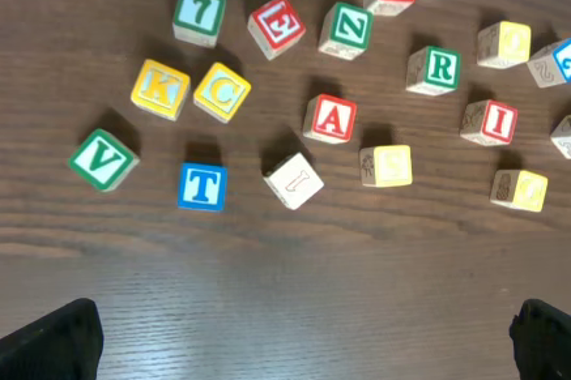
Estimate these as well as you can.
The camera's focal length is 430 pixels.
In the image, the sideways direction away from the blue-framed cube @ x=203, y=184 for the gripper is right.
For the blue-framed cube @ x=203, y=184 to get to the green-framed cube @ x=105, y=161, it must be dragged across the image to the left.
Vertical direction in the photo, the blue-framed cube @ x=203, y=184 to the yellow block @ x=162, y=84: up.
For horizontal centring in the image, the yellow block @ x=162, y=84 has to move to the right.
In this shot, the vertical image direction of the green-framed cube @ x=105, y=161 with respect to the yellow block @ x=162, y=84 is down.
